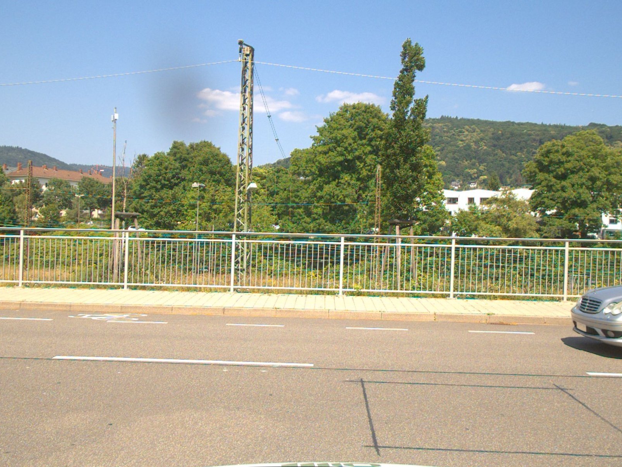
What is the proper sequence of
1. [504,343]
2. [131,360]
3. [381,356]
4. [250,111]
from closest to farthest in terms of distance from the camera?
[131,360] < [381,356] < [504,343] < [250,111]

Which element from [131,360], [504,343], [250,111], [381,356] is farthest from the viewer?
[250,111]

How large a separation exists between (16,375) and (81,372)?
2.11 feet

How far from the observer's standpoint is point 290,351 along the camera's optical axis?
7.99 metres

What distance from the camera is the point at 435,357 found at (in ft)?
25.1

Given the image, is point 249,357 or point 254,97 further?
point 254,97

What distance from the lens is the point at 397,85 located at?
51.7 feet

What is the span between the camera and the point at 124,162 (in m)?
16.0

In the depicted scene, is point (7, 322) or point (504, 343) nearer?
point (504, 343)

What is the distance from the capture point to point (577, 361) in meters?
7.64

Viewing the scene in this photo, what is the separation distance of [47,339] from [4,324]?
1775 mm

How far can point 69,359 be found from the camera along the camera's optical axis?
7131 millimetres

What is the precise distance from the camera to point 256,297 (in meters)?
13.2

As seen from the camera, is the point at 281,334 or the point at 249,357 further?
the point at 281,334

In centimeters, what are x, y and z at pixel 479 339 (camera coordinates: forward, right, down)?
(930, 249, 149)

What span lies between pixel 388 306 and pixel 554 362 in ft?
16.8

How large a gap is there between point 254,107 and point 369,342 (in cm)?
2175

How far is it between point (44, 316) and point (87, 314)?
29.5 inches

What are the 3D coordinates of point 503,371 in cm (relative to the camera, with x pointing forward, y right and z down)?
(701, 213, 145)

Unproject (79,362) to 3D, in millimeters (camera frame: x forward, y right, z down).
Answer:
(6984, -2595, 1381)

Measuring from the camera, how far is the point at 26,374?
21.1 feet

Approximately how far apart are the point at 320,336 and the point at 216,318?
105 inches

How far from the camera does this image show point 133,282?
1562 cm
